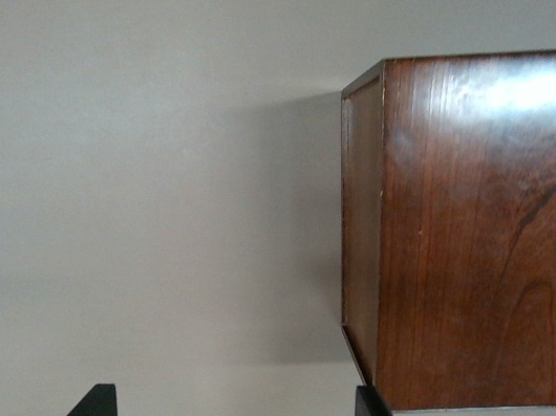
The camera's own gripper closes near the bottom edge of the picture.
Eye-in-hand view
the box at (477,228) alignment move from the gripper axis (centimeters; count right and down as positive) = 21.0, -6.7
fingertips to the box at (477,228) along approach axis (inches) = 8.5
